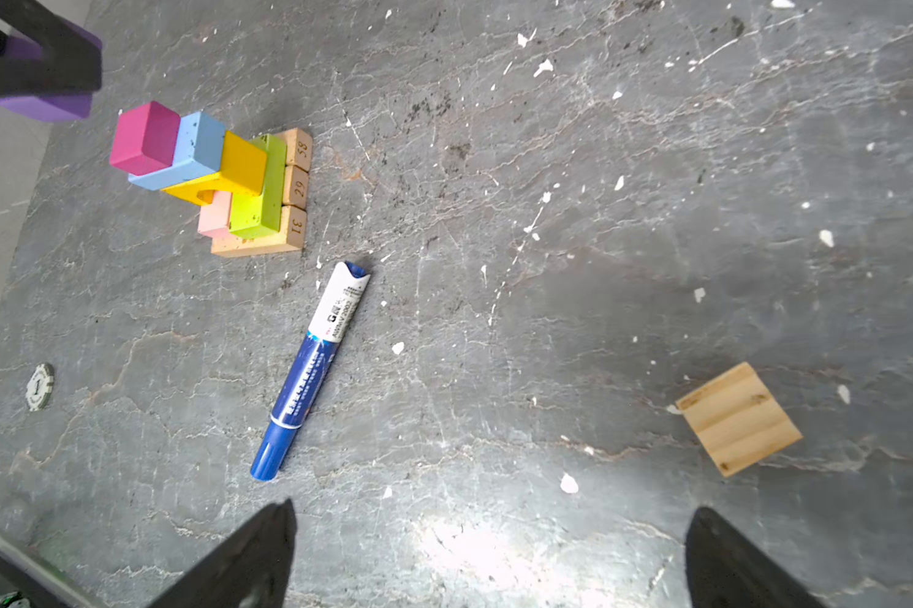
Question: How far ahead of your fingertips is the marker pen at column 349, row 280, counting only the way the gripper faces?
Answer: Around 15.1 centimeters to go.

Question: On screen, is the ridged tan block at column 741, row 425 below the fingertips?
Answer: No.

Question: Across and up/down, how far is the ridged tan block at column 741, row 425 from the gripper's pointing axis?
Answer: The sideways and vertical offset from the gripper's axis to the ridged tan block at column 741, row 425 is 9.4 centimeters to the right and 2.2 centimeters down.

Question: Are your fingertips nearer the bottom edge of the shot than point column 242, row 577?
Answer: No.

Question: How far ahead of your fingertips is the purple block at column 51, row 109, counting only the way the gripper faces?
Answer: Around 10.0 centimeters to go.

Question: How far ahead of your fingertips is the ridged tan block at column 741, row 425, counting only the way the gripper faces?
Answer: Around 5.2 centimeters to go.

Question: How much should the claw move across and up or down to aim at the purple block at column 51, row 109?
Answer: Shift 15.7 centimeters to the left and 7.6 centimeters up.

